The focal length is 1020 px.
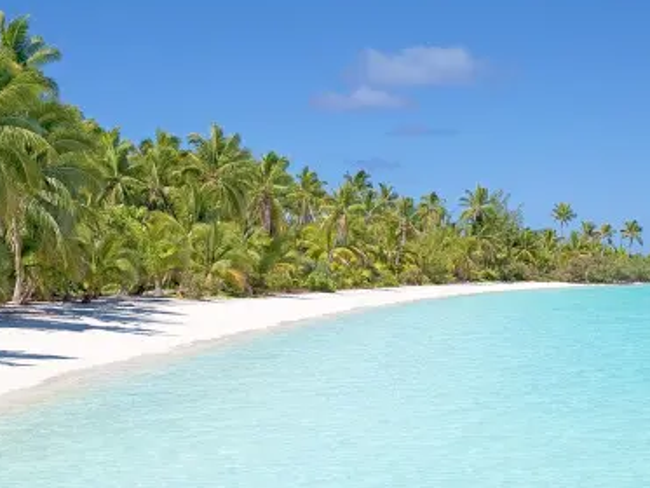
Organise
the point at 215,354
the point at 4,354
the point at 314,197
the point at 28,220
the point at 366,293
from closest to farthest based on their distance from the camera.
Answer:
the point at 4,354
the point at 215,354
the point at 28,220
the point at 366,293
the point at 314,197

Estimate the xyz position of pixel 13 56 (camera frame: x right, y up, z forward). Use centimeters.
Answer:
(-889, 535, 2857)

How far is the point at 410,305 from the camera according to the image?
5397 cm

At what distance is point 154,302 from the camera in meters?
41.6

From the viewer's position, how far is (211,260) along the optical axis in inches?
1782

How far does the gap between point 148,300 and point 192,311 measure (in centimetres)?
583

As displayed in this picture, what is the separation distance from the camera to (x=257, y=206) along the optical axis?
61.7 metres

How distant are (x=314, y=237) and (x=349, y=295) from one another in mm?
3991

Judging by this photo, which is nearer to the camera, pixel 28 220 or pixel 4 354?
pixel 4 354

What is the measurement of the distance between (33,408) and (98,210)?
24.0 m

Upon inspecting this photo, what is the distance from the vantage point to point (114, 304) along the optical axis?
3868 cm

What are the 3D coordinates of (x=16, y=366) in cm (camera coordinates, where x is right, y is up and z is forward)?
(-561, -224, 1814)

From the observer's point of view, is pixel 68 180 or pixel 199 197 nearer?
pixel 68 180

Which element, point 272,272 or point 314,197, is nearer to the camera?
point 272,272

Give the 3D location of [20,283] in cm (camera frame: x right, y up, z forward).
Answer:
(-1014, -130, 3319)

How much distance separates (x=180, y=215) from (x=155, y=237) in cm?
439

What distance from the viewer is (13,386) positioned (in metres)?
16.1

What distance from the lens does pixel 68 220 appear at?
2980 cm

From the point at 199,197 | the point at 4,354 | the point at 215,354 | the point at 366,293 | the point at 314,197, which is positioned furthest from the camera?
the point at 314,197

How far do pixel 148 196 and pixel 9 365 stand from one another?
33.8 metres

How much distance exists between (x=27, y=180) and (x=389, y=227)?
5575 cm

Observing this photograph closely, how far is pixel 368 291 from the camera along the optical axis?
66.4m

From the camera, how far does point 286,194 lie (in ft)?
206
